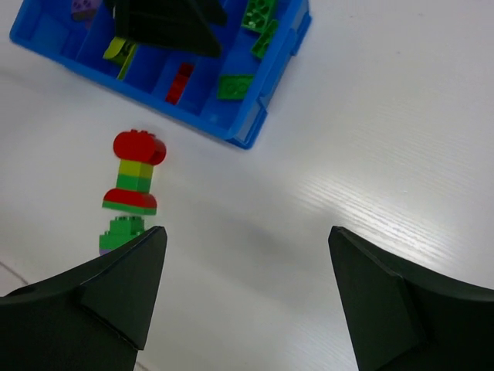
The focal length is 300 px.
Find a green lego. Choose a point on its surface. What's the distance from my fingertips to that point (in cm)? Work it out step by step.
Where the fingertips would meet: at (246, 233), depth: about 14.9 cm
Green lego: at (234, 85), depth: about 39.1 cm
Forward = object depth - fingertip depth = 39.1 - 14.9 = 24.2 cm
Right of the fingertips: about -2.1 cm
Down from the fingertips: about -15.5 cm
Straight-line distance = sqrt(forward^2 + right^2 + down^2) = sqrt(24.2^2 + (-2.1)^2 + (-15.5)^2) = 28.8 cm
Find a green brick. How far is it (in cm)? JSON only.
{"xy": [126, 182], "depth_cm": 39.5}
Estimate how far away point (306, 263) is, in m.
0.363
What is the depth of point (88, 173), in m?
0.445
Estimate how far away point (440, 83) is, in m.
0.343
